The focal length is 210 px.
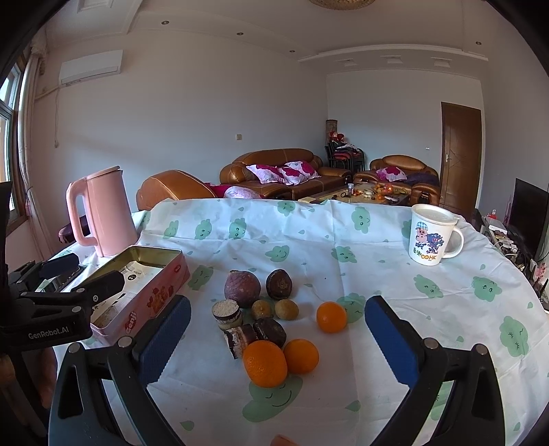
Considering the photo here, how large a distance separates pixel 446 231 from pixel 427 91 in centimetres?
444.2

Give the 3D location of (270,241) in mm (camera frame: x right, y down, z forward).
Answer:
(-13, 11, 455)

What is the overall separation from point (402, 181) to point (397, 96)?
1938 millimetres

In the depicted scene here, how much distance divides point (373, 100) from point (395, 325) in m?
4.78

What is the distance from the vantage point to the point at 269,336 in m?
0.20

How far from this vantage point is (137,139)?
72.52 inches

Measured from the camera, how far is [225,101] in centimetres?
249.3

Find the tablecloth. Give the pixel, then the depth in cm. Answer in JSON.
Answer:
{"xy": [343, 226], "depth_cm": 44.8}

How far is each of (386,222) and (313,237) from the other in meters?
0.17

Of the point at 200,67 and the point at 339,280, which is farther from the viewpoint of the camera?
the point at 200,67

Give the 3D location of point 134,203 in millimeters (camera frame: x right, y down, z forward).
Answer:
(-1660, -386, 2031)

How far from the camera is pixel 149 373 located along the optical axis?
0.06 meters

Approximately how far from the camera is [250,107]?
2816mm

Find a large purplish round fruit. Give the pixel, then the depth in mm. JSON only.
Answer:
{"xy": [242, 287], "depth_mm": 252}

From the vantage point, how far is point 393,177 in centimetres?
296.2

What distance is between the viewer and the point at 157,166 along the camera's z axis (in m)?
2.13

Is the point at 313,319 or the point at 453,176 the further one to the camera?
the point at 453,176

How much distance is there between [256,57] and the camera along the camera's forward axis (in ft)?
8.32

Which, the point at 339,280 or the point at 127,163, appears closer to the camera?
the point at 339,280
